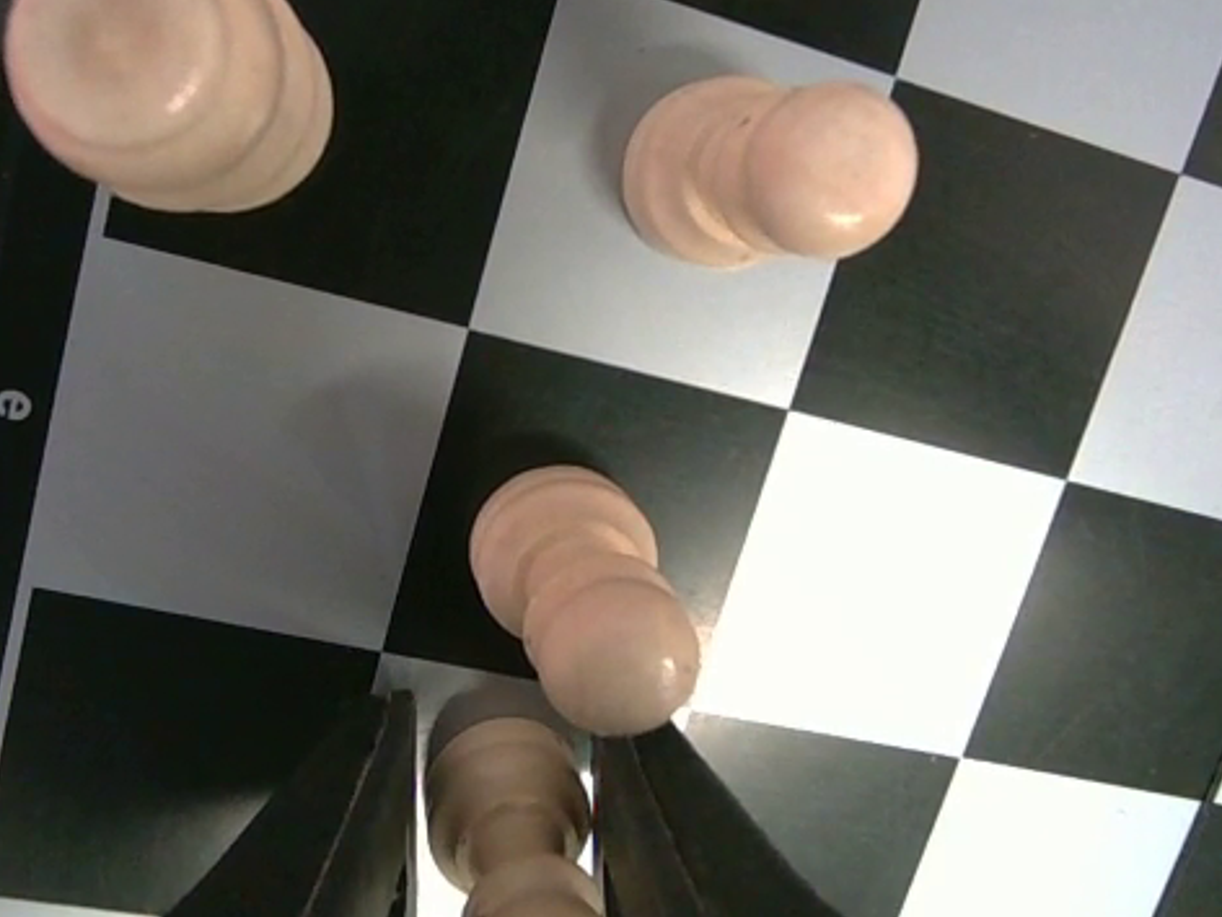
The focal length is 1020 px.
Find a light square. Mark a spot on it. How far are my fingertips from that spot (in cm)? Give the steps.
Where the fingertips would meet: at (508, 759), depth: about 9.5 cm
Light square: at (891, 550), depth: about 10.0 cm
Forward = object depth - fingertip depth = 10.0 - 9.5 = 0.5 cm
Right of the fingertips: about 3.8 cm
Down from the fingertips: about -1.9 cm
Distance = sqrt(forward^2 + right^2 + down^2) = sqrt(0.5^2 + 3.8^2 + (-1.9)^2) = 4.3 cm
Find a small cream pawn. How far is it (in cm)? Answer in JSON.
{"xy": [749, 169], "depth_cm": 6.7}
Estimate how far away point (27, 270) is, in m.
0.083
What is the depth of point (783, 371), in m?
0.095
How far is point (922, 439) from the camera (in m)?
0.098
